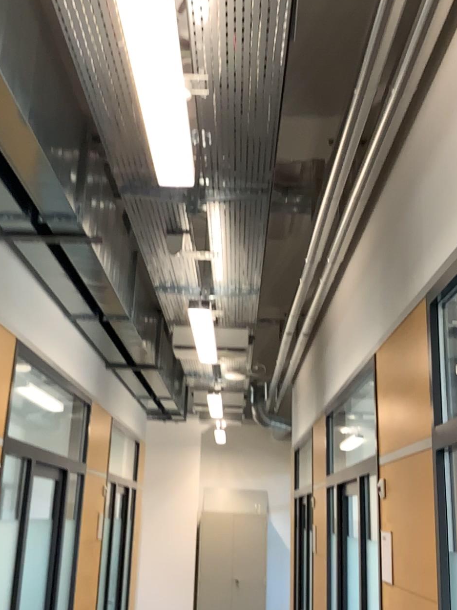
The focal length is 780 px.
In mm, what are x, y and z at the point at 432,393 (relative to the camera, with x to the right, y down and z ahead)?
(696, 300, 2737)

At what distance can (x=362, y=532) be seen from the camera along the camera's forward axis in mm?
4090

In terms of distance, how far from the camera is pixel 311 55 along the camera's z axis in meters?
3.55

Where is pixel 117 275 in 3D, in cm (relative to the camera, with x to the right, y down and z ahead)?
(-64, -17, 447)

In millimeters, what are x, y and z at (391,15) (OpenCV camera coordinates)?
(516, -912, 2467)

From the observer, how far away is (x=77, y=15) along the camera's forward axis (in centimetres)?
238

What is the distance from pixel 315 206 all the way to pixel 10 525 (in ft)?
7.62

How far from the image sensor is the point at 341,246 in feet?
14.9

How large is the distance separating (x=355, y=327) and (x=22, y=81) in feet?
8.58

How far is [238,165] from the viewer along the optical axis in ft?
10.7

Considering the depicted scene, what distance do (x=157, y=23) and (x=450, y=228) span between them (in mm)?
1179

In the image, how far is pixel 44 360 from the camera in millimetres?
4543

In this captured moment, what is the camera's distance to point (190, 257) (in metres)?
4.47

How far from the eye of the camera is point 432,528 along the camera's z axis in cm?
269

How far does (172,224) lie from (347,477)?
1.79 m

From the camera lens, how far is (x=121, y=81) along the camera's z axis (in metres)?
2.59
